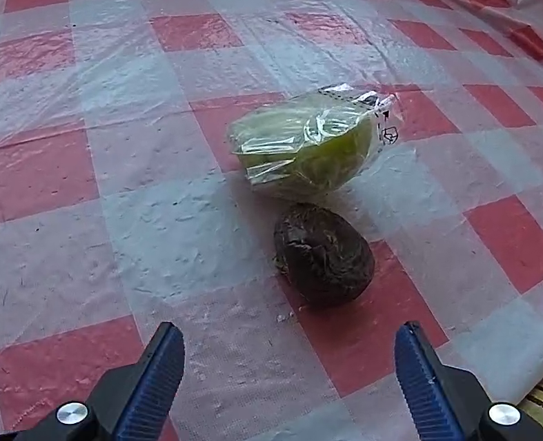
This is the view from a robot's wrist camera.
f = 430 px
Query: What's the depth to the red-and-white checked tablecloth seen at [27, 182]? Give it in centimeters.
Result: I'd say 16.9 cm.
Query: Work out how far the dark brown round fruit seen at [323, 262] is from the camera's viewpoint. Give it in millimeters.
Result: The camera is 143 mm from the dark brown round fruit seen at [323, 262].
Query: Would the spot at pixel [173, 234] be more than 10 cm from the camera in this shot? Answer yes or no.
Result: Yes.
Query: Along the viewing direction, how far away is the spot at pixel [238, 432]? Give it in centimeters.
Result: Around 12.6 cm.
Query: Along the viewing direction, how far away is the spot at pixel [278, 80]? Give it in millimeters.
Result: 254 mm from the camera.
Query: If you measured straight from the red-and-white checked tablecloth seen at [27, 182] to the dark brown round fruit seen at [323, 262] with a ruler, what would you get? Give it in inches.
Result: Straight line: 5.3 in.
